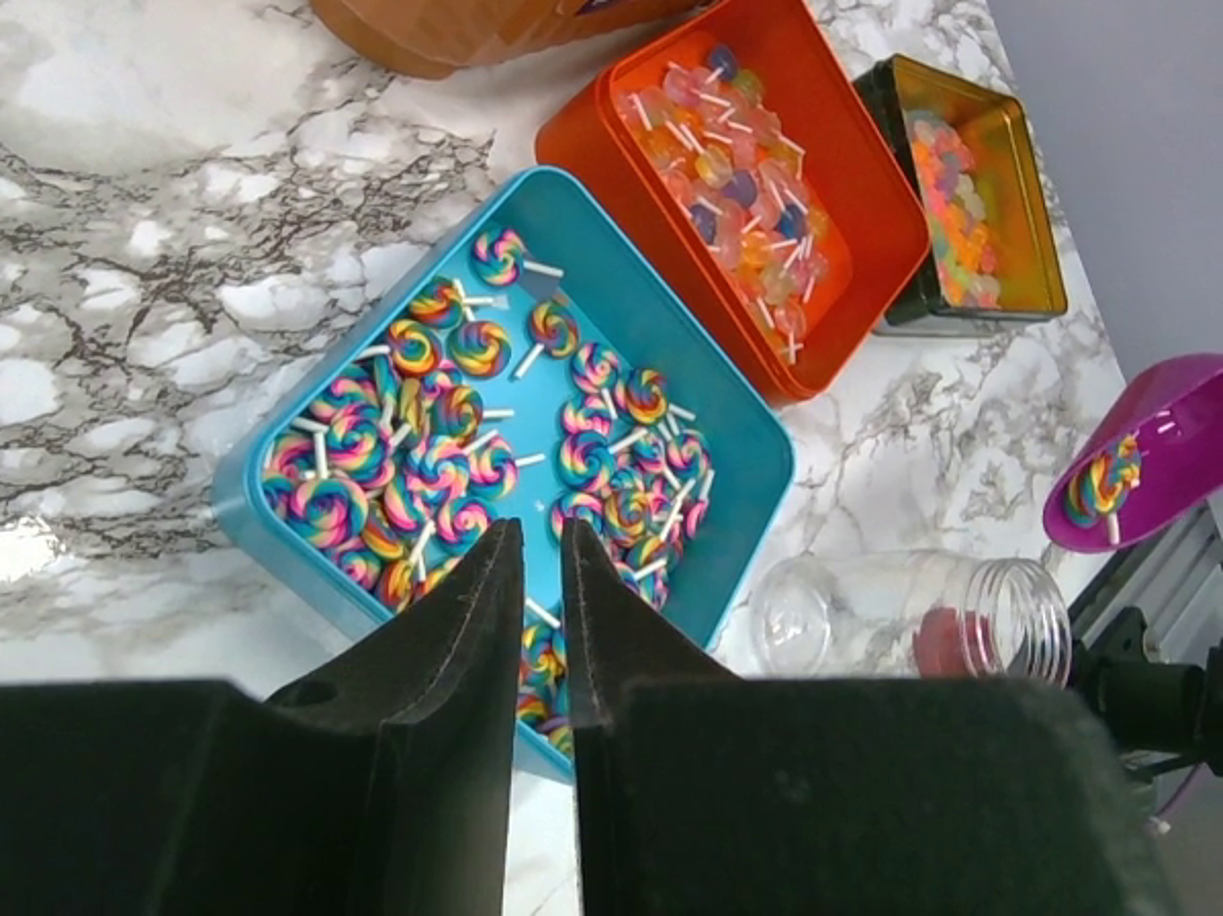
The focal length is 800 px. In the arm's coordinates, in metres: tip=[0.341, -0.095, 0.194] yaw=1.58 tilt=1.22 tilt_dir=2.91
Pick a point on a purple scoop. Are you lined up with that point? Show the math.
Purple scoop: at (1185, 475)
Going straight down, the gripper lands at: (337, 585)
Offset right in the image ≈ 0.328 m
Offset up in the image ≈ 0.054 m
Image right, in the arm's axes = (cos(yaw), sin(yaw)) = (cos(1.58), sin(1.58)) = (-0.009, 1.000)
Image up, in the arm's axes = (-sin(yaw), cos(yaw)) = (-1.000, -0.009)
Move = offset right × image right + offset up × image up = 0.328 × (-0.009, 1.000) + 0.054 × (-1.000, -0.009) = (-0.057, 0.328) m
Goal = tip + move = (0.341, -0.095) + (-0.057, 0.328) = (0.284, 0.233) m
Distance to move = √((-0.057)² + 0.328²) = 0.333 m
Lined up (within 0.02 m)? 0.333 ≥ 0.02, so no
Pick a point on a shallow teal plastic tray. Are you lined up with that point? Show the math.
Shallow teal plastic tray: at (624, 307)
Going straight down, the gripper lands at: (337, 585)
Offset right in the image ≈ 0.128 m
Offset up in the image ≈ 0.134 m
Image right, in the arm's axes = (cos(yaw), sin(yaw)) = (cos(1.58), sin(1.58)) = (-0.009, 1.000)
Image up, in the arm's axes = (-sin(yaw), cos(yaw)) = (-1.000, -0.009)
Move = offset right × image right + offset up × image up = 0.128 × (-0.009, 1.000) + 0.134 × (-1.000, -0.009) = (-0.135, 0.127) m
Goal = tip + move = (0.341, -0.095) + (-0.135, 0.127) = (0.206, 0.032) m
Distance to move = √((-0.135)² + 0.127²) = 0.185 m
Lined up (within 0.02 m)? 0.185 ≥ 0.02, so no
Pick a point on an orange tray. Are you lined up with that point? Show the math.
Orange tray: at (876, 242)
Going straight down, the gripper lands at: (337, 585)
Offset right in the image ≈ 0.329 m
Offset up in the image ≈ 0.231 m
Image right, in the arm's axes = (cos(yaw), sin(yaw)) = (cos(1.58), sin(1.58)) = (-0.009, 1.000)
Image up, in the arm's axes = (-sin(yaw), cos(yaw)) = (-1.000, -0.009)
Move = offset right × image right + offset up × image up = 0.329 × (-0.009, 1.000) + 0.231 × (-1.000, -0.009) = (-0.234, 0.327) m
Goal = tip + move = (0.341, -0.095) + (-0.234, 0.327) = (0.107, 0.232) m
Distance to move = √((-0.234)² + 0.327²) = 0.402 m
Lined up (within 0.02 m)? 0.402 ≥ 0.02, so no
